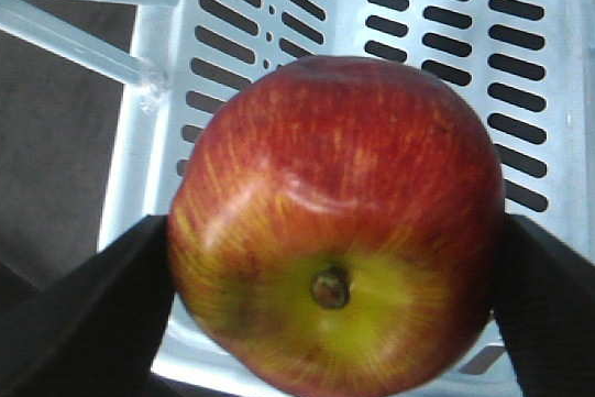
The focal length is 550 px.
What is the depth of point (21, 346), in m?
0.072
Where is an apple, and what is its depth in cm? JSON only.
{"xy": [337, 213], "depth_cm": 9.2}
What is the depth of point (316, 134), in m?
0.097
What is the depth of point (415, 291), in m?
0.099
